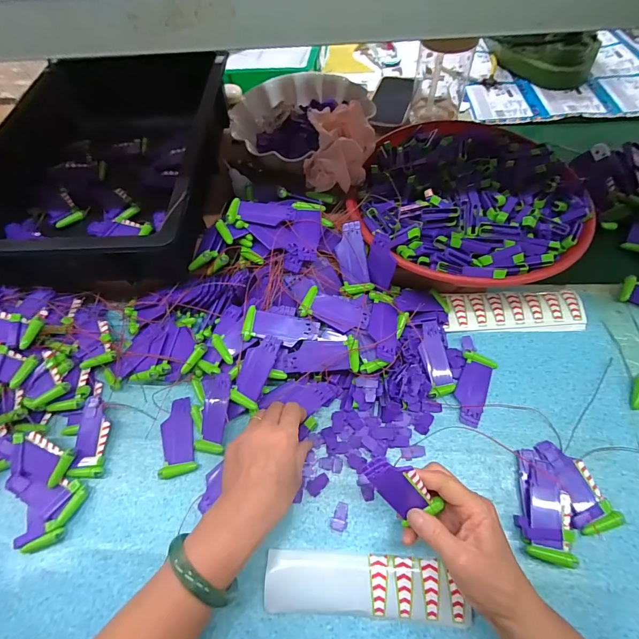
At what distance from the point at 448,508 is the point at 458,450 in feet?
0.28

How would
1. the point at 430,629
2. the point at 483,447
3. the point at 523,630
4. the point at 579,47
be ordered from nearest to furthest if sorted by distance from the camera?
1. the point at 523,630
2. the point at 430,629
3. the point at 483,447
4. the point at 579,47

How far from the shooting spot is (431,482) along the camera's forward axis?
0.31m

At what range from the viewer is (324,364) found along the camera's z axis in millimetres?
414

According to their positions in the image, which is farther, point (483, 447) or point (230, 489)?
point (483, 447)

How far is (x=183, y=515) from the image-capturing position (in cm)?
38.7

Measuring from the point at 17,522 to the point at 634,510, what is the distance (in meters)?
0.66

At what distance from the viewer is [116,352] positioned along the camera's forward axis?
47.1cm

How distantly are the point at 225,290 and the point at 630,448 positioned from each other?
0.50 metres

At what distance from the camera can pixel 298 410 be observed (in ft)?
1.23

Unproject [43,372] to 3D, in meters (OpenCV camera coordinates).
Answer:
(-0.340, 0.065, 0.436)

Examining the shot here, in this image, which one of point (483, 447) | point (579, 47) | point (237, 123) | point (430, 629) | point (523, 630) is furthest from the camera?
point (579, 47)

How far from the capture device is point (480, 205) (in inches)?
17.93

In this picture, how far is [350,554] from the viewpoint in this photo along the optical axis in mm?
362

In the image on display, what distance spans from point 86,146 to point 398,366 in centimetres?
64.5

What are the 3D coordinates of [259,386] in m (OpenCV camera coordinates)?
(-0.070, 0.079, 0.418)

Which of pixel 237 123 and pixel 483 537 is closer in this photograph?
pixel 483 537

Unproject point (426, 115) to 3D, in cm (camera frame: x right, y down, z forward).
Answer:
(18.4, -35.1, 60.9)

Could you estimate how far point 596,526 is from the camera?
0.35m

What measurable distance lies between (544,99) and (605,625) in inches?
34.32

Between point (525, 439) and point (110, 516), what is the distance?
0.47m

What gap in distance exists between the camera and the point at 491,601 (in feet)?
0.90

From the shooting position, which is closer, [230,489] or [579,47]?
[230,489]
